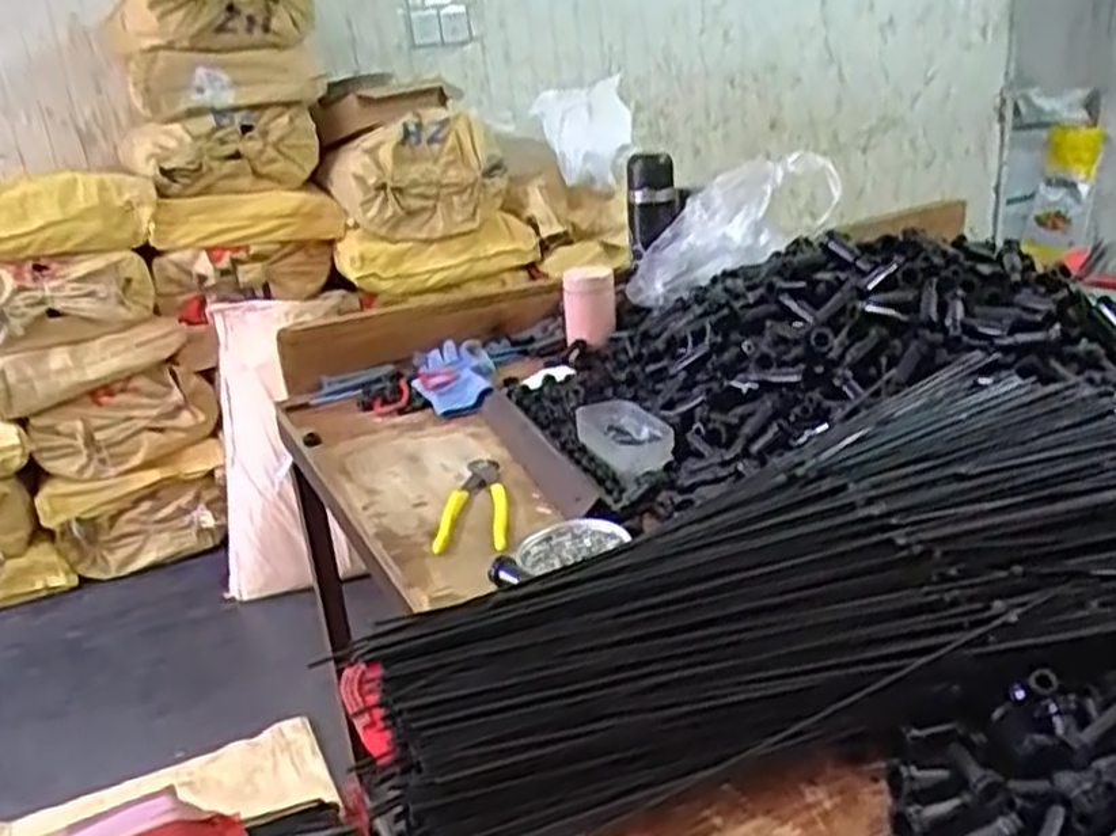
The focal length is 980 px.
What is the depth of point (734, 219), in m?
1.17
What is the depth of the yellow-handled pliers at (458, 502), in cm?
88.8
